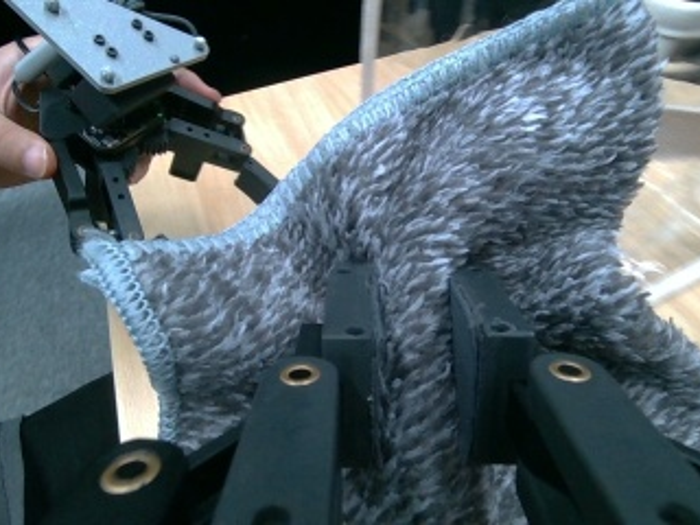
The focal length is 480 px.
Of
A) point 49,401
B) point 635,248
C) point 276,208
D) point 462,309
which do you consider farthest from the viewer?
point 49,401

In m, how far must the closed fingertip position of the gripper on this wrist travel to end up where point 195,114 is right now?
0.22

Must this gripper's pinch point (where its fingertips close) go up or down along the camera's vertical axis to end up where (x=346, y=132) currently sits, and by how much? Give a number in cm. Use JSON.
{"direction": "up", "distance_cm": 3.4}

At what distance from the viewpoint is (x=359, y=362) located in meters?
0.07

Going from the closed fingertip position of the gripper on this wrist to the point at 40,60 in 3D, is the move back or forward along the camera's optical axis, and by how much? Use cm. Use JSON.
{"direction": "forward", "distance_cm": 11.4}

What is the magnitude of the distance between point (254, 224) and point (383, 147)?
0.117 ft

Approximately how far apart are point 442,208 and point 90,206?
213 mm

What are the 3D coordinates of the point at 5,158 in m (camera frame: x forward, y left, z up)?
(0.241, 0.172, 0.052)

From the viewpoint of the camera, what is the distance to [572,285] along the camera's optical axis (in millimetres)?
102

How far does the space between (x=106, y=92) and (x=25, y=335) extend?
44.04 inches

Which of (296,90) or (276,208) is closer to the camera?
(276,208)

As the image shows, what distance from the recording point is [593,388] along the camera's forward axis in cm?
6.4

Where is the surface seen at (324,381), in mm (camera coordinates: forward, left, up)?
(68, 3, -17)

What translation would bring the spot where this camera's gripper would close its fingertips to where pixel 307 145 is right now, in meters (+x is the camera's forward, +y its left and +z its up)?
(0.343, 0.052, 0.118)

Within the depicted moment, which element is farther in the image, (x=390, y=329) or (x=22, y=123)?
(x=22, y=123)

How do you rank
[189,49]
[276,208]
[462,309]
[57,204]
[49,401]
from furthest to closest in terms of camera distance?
[57,204] → [49,401] → [189,49] → [276,208] → [462,309]

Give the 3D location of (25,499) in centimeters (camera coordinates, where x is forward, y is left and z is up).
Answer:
(33.0, 22.2, -16.3)

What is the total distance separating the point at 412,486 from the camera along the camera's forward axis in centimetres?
9.0

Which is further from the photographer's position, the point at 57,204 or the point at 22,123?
the point at 57,204

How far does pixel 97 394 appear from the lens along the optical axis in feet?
1.33

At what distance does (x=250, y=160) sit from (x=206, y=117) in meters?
0.04

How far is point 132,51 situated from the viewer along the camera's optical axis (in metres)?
0.23

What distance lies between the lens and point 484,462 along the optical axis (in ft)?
0.26

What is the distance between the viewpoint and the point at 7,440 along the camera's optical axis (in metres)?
0.37

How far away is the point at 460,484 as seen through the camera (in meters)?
0.09

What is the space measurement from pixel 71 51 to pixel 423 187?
7.81 inches

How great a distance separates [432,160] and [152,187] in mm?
384
